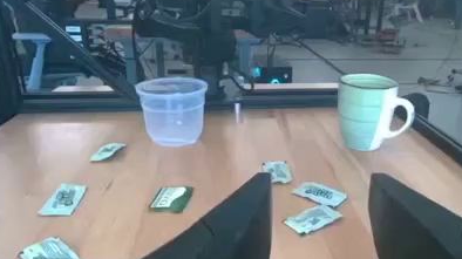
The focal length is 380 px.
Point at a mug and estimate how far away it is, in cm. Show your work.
Pixel: (367, 111)
Endpoints: (339, 112), (415, 112)
Apparent size = 415 − 339 = 76 px
Real size ≈ 11.1 cm
Distance from the camera = focal length × real size ÷ apparent size = 380 × 11.1 ÷ 76 = 55.5 cm
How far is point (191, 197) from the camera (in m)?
0.45
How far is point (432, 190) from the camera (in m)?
0.48
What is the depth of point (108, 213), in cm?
41.7
